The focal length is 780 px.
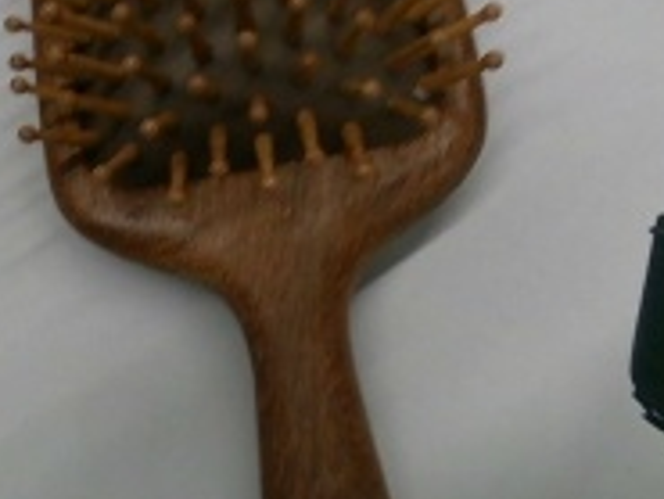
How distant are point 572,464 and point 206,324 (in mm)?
68

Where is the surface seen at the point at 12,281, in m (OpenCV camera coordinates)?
(-0.063, 0.007, 0.148)

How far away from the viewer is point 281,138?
13.5cm

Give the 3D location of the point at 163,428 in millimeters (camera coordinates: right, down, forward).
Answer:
(-31, 33, 141)

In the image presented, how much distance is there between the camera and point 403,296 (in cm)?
14.9

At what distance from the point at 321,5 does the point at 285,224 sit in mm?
39

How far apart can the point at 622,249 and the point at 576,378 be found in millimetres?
26

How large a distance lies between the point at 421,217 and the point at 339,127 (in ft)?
0.07

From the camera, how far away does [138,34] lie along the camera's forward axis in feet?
0.43

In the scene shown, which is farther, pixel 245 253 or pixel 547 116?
pixel 547 116

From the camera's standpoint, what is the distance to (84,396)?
142mm

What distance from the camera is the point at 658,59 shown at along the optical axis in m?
0.16

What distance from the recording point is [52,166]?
0.14 m

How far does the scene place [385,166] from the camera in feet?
0.46

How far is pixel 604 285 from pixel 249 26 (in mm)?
80

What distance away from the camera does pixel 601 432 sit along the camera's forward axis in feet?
0.47

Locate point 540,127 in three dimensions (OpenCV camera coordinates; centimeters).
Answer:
(4.0, -2.4, 15.9)

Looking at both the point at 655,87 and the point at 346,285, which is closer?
the point at 346,285

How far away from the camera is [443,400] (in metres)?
0.14

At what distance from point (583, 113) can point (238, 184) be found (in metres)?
0.07
